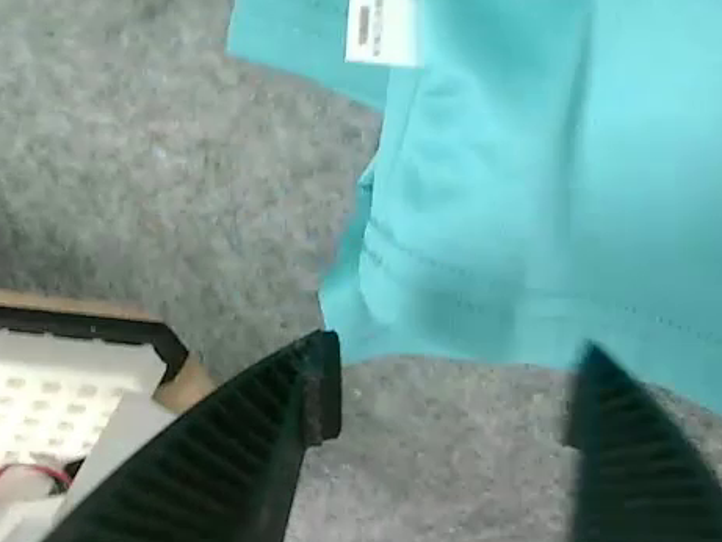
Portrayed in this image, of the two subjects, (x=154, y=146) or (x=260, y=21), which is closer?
(x=260, y=21)

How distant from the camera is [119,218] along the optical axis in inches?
8.00

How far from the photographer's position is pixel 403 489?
25.0 cm

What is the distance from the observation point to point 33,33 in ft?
0.579

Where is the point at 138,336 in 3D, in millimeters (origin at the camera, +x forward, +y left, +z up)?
(223, 69, -20)

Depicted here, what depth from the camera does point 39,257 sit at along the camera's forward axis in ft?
0.700

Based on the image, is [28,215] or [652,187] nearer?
[652,187]

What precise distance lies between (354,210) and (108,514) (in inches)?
4.61

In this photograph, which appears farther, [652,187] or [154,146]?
[154,146]

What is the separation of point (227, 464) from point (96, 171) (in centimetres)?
12.3

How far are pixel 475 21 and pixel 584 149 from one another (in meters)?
0.042

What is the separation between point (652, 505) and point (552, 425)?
144mm

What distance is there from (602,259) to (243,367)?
115 millimetres

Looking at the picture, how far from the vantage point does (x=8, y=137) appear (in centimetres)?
19.3

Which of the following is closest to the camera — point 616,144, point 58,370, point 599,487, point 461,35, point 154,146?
point 599,487

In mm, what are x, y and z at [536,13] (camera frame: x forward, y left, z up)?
(148, -38, 55)

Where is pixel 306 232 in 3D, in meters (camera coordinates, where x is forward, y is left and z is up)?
(0.199, 0.015, 0.011)

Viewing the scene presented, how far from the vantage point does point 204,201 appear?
0.197 meters

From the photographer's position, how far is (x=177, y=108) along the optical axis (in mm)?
183

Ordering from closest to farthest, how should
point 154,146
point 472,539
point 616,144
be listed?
point 616,144
point 154,146
point 472,539

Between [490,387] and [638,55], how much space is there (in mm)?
110

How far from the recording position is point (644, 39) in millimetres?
153

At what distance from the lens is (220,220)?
0.200 meters
